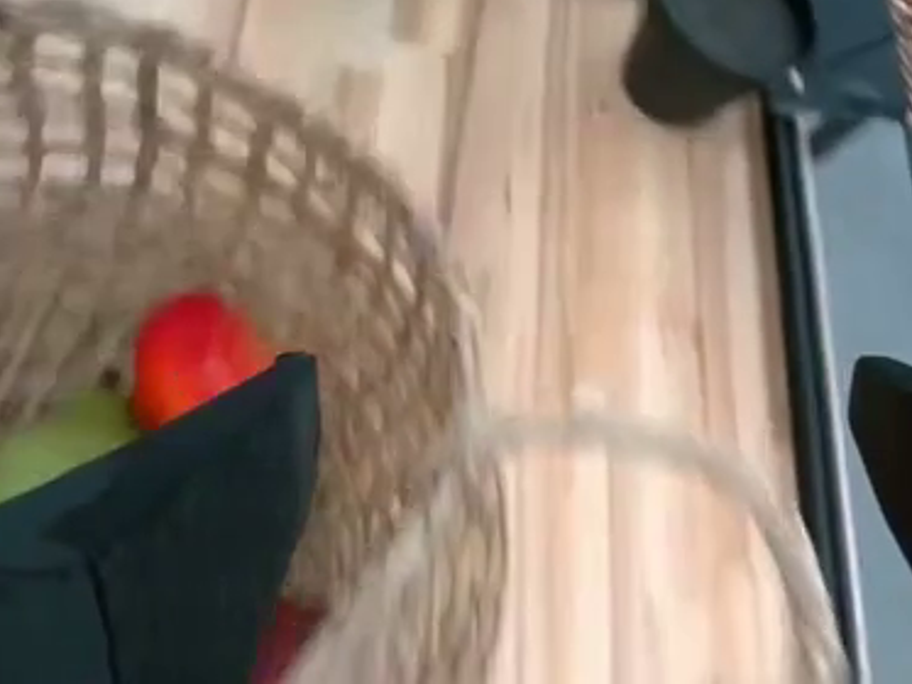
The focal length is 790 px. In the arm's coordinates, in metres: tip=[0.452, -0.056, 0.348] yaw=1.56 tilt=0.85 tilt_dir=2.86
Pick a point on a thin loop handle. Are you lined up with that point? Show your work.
Thin loop handle: at (654, 445)
Where the gripper would land if lowered straight down: (339, 560)
Error right in the picture ≈ 0.187 m
Error up in the picture ≈ 0.074 m
Picture right, in the arm's axes = (cos(yaw), sin(yaw)) = (cos(1.56), sin(1.56)) = (0.011, 1.000)
Picture up, in the arm's axes = (-sin(yaw), cos(yaw)) = (-1.000, 0.011)
Move = error right × picture right + error up × picture up = 0.187 × (0.011, 1.000) + 0.074 × (-1.000, 0.011) = (-0.072, 0.188) m
New position = tip + move = (0.452, -0.056) + (-0.072, 0.188) = (0.380, 0.132) m
Length of the move = √((-0.072)² + 0.188²) = 0.201 m
Lined up (within 0.02 m)? 0.201 ≥ 0.02, so no
